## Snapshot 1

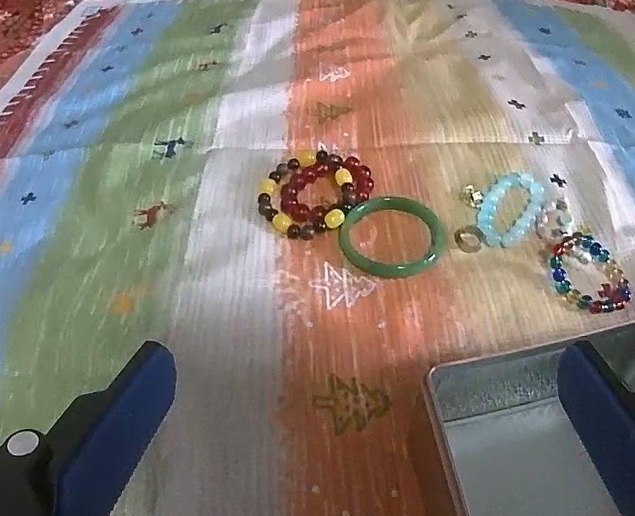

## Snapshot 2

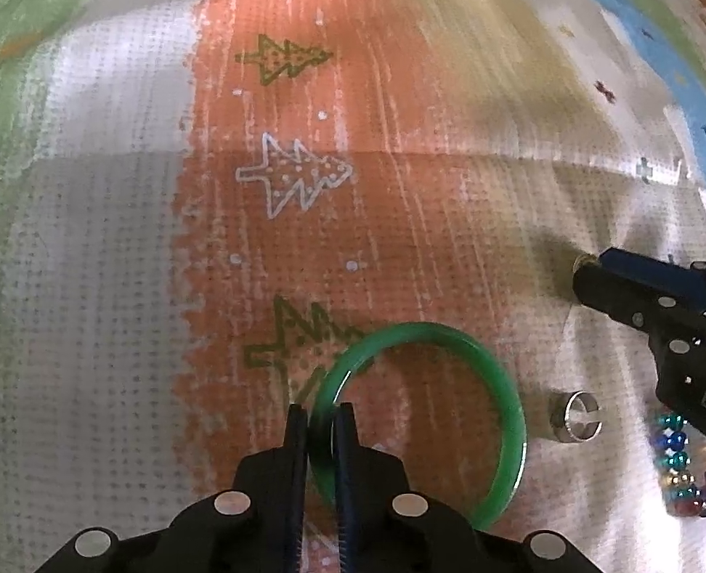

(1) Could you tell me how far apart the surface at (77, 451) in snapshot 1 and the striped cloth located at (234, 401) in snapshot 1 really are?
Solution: The 3D distance between the surface at (77, 451) in snapshot 1 and the striped cloth located at (234, 401) in snapshot 1 comes to 184 mm.
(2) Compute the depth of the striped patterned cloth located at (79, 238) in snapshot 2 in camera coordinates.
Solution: The camera is separated from the striped patterned cloth located at (79, 238) in snapshot 2 by 132 mm.
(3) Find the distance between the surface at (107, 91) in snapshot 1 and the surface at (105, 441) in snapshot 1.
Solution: The vector from the surface at (107, 91) in snapshot 1 to the surface at (105, 441) in snapshot 1 has a length of 494 mm.
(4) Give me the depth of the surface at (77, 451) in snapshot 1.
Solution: Judging by eye, the surface at (77, 451) in snapshot 1 is 70 mm from the camera.
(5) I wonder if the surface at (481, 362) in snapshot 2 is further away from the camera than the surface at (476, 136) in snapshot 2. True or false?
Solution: false
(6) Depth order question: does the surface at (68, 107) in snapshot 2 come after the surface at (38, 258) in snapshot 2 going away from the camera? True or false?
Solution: true
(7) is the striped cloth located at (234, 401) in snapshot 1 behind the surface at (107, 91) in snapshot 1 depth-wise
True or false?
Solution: false
